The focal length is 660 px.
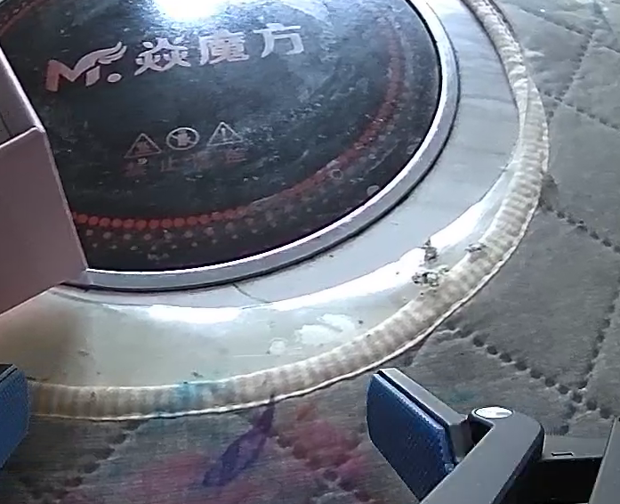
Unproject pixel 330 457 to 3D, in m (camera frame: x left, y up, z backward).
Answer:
(-0.007, -0.054, -0.171)

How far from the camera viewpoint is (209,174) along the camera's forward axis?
234 millimetres

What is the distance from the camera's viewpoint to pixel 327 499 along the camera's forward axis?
0.164 metres

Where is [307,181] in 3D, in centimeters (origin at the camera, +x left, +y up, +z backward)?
(0.1, 2.5, -23.3)

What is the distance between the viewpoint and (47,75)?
0.884 ft

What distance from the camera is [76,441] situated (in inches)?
6.72

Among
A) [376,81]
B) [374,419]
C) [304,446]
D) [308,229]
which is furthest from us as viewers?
[376,81]

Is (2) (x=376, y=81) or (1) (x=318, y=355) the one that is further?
(2) (x=376, y=81)

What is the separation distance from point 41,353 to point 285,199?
0.314 feet

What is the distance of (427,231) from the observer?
218 millimetres

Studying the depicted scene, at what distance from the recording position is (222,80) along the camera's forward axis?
0.265 meters

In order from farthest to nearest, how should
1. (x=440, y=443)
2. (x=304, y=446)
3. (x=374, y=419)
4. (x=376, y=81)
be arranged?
(x=376, y=81)
(x=304, y=446)
(x=374, y=419)
(x=440, y=443)

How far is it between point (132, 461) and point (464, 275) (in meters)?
0.113

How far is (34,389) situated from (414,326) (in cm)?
11.3

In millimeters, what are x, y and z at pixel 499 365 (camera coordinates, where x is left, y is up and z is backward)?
(-56, -33, -187)

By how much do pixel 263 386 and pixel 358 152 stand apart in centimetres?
9.8

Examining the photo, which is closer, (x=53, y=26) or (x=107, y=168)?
(x=107, y=168)

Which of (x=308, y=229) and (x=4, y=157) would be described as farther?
(x=308, y=229)

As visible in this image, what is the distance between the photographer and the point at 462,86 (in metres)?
0.265

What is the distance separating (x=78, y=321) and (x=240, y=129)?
96 mm

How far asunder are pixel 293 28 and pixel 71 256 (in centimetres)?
16.1

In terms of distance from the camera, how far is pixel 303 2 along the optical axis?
0.983 feet

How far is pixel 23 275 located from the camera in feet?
0.553
